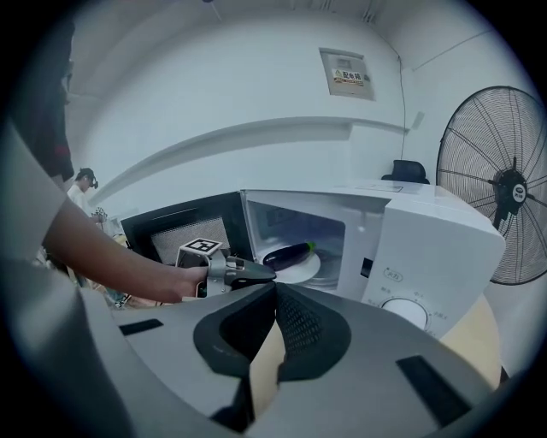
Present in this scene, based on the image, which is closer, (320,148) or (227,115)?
(227,115)

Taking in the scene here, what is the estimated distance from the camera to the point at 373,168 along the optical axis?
38.69 inches

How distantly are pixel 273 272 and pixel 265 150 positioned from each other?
1061mm

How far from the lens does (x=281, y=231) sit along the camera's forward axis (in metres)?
0.472

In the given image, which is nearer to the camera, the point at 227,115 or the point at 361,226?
the point at 361,226

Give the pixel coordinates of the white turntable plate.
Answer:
[305,270]

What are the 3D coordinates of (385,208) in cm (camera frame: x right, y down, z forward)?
(7.2, -0.7, 6.9)

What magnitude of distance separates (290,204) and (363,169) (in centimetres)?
119.6

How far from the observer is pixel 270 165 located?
1092mm

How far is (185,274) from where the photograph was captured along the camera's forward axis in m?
0.173

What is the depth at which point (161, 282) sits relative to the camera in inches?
5.68

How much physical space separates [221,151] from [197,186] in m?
0.422

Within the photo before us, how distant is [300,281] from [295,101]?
1168 mm

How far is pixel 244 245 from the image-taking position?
400mm

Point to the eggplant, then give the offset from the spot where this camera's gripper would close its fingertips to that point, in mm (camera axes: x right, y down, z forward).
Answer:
[289, 254], offset (40, 34, 201)

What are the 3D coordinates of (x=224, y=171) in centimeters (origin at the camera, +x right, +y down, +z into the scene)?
(-47.6, -43.8, 110.8)

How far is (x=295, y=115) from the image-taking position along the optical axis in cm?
82.5

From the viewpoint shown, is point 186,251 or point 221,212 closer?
point 186,251

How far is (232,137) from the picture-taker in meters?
1.003
